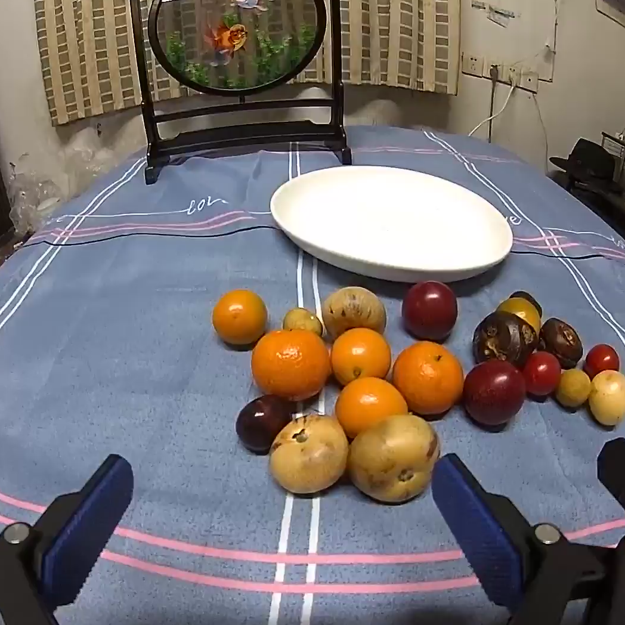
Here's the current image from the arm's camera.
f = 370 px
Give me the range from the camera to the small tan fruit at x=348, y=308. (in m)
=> Estimated at 0.223 m.
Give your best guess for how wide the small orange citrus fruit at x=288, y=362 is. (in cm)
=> It measures about 4.4 cm.
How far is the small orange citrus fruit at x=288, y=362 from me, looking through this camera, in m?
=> 0.199 m from the camera.
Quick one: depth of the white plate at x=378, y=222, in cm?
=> About 37.6 cm.
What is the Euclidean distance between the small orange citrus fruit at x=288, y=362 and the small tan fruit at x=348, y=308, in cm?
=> It's about 5.5 cm.
